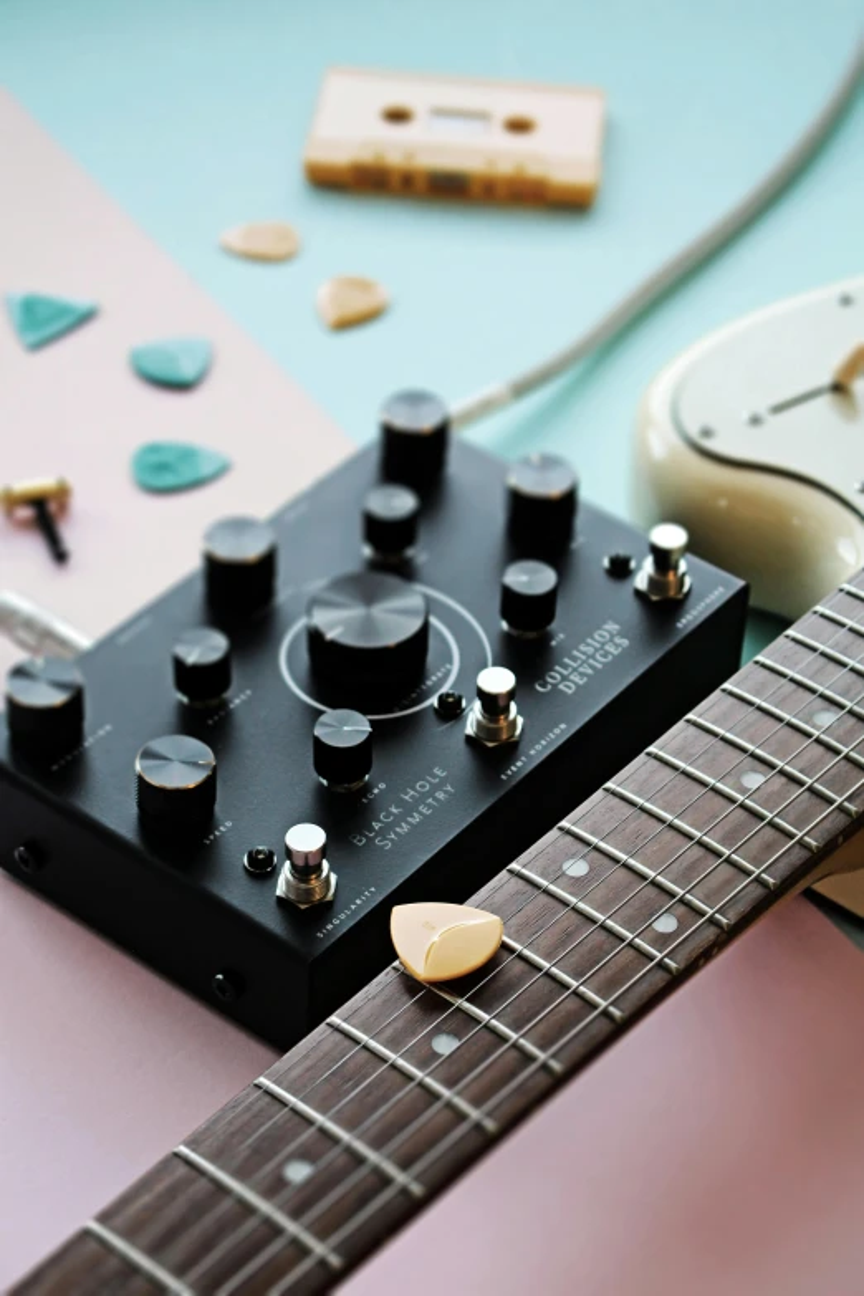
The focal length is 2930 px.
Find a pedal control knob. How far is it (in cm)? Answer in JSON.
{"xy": [368, 631], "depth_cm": 74.4}
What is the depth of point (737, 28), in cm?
106.0
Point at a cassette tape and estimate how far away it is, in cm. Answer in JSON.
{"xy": [456, 138], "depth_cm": 100.5}
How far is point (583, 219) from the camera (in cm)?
99.1
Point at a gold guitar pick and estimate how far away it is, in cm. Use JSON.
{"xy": [444, 939], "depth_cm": 65.8}
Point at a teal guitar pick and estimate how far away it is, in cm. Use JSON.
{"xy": [176, 465], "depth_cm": 89.1}
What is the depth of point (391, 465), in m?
0.817
